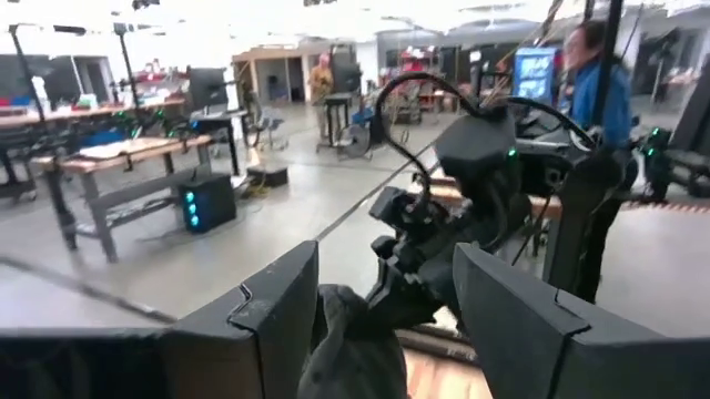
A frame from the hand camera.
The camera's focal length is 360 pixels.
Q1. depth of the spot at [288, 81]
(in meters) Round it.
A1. 5.9

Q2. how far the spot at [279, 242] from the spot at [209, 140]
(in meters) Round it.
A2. 1.3

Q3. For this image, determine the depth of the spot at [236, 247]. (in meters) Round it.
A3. 3.3

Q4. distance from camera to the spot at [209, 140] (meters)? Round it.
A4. 3.7

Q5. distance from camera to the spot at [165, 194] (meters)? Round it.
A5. 3.8

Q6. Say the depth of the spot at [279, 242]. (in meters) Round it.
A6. 3.4

